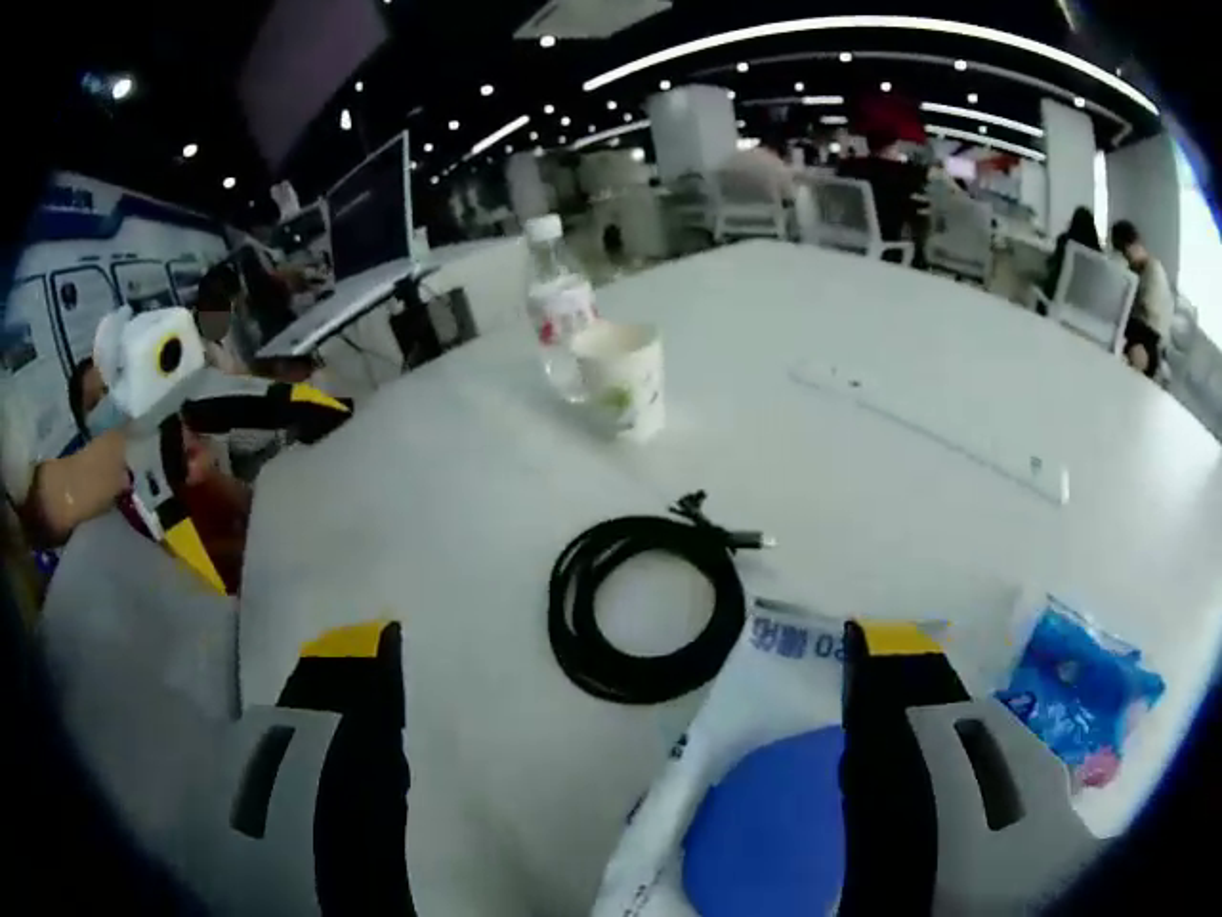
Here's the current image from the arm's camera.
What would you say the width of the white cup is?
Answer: 0.060 m.
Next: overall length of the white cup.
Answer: 0.091 m.
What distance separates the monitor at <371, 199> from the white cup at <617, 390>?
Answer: 0.615 m.
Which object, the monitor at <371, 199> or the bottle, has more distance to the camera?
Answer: The monitor.
